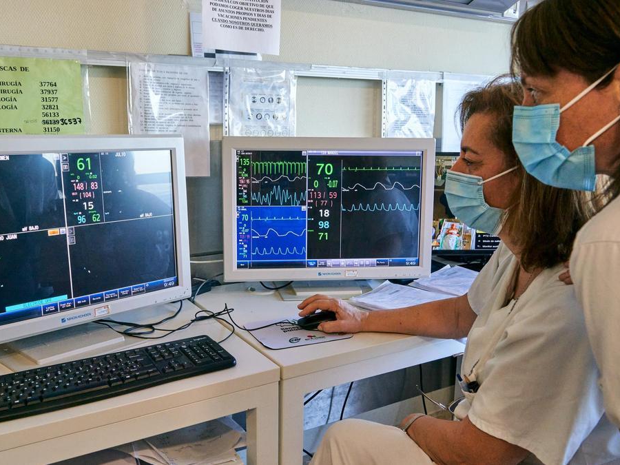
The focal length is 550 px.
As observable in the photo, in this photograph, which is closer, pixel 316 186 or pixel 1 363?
pixel 1 363

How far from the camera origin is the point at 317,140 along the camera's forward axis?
60.3 inches

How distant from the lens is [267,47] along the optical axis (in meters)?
1.61

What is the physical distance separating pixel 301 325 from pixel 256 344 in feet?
0.47

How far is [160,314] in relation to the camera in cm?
142

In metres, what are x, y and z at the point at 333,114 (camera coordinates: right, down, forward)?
(0.08, -0.39, 1.83)

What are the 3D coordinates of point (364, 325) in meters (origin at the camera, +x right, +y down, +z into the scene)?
(0.13, 0.23, 1.34)

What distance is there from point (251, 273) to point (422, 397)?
3.41 feet

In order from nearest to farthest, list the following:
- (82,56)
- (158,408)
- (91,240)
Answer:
1. (158,408)
2. (91,240)
3. (82,56)

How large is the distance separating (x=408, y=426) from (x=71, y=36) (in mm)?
1266

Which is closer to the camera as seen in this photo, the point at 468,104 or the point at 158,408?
the point at 158,408

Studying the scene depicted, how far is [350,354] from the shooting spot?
1.22 metres

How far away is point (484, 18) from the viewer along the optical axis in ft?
6.69

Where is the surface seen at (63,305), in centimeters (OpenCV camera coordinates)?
(-52, 16, 114)

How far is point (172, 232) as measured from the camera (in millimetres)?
1326

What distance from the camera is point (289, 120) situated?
1752mm

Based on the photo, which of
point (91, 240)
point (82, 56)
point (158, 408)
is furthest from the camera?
point (82, 56)

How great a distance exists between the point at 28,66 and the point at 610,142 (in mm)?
1293

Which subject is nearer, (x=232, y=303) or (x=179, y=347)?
(x=179, y=347)

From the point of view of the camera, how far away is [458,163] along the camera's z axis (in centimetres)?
122

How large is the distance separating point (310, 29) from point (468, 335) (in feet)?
3.55

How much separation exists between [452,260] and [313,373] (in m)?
0.94

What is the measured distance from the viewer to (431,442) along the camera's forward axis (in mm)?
1059
